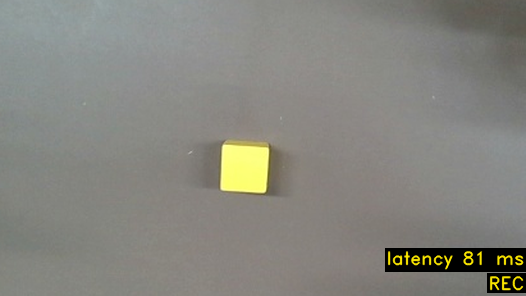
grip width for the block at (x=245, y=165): 5.2 centimeters
